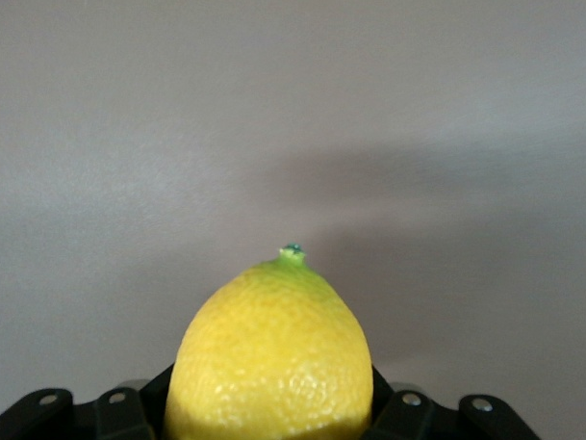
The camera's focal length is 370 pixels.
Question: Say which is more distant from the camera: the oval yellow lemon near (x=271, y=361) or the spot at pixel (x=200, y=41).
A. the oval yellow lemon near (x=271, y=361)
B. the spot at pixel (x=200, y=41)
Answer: B. the spot at pixel (x=200, y=41)

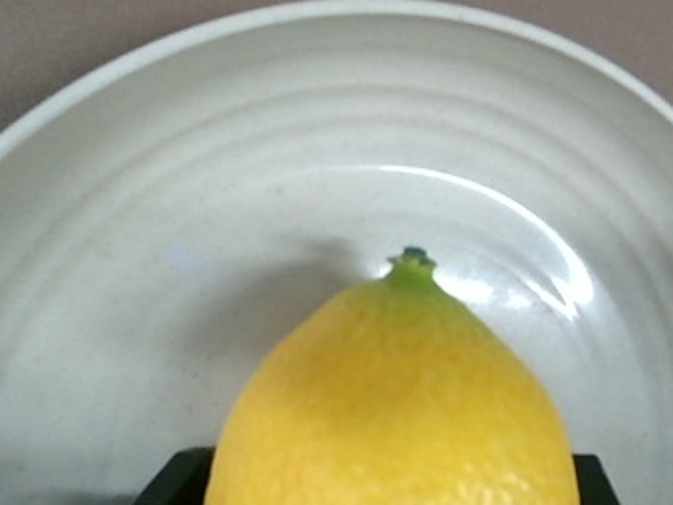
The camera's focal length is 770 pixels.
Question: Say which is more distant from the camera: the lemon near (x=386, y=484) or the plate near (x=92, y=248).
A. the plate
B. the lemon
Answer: A. the plate

